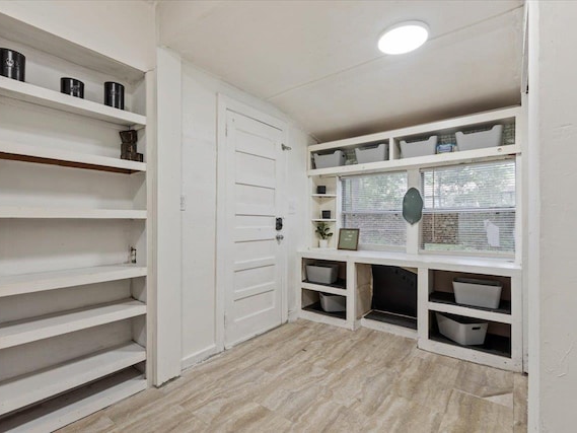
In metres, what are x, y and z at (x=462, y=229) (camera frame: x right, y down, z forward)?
(1.82, 0.14, 3.14)

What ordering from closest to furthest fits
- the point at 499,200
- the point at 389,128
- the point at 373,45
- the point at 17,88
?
the point at 17,88
the point at 373,45
the point at 499,200
the point at 389,128

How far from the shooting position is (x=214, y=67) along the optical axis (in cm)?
243

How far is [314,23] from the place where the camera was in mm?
1990

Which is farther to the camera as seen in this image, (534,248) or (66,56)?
(66,56)

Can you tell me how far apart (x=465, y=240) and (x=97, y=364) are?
3406 mm

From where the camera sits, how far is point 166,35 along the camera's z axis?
2036 mm

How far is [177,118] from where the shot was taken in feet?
7.20

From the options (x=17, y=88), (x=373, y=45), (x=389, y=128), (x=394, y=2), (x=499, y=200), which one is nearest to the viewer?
(x=17, y=88)

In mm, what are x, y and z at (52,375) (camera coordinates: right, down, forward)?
(-1405, 946, 1676)

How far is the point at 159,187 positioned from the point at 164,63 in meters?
0.92

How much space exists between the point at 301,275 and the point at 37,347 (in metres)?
2.51

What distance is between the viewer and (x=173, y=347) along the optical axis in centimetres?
213

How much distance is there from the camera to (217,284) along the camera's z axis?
2533 millimetres

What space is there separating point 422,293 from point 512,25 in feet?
7.02

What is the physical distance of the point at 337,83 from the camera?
277cm

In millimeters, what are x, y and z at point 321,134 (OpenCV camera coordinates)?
(435, -1084, 3875)

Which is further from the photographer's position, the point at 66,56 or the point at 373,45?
the point at 373,45

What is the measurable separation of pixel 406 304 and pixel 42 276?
11.0ft

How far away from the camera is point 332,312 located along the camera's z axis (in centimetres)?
345

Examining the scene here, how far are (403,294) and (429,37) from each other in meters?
2.55

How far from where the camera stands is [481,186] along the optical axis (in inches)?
119

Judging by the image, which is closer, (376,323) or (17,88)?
(17,88)
